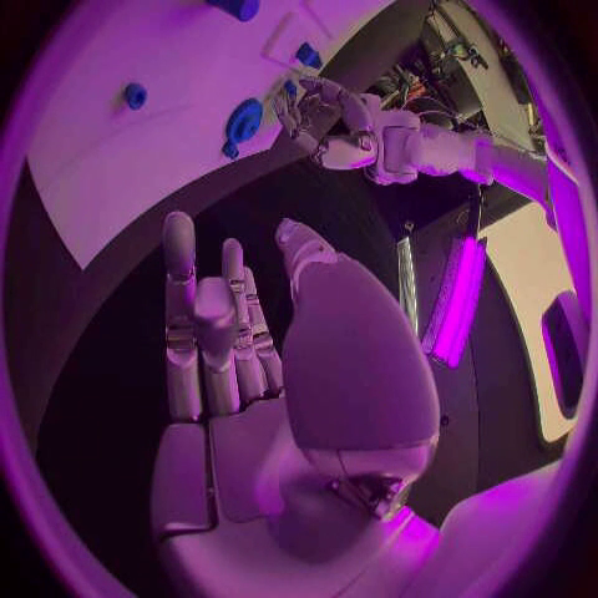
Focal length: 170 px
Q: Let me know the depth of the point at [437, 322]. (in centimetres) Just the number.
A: 43.9
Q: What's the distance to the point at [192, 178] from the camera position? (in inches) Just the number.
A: 7.7
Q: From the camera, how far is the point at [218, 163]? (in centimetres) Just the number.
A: 22.5
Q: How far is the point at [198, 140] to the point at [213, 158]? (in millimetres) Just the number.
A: 56
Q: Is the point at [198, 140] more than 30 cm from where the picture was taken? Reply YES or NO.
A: NO
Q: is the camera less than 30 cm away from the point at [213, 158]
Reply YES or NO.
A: YES
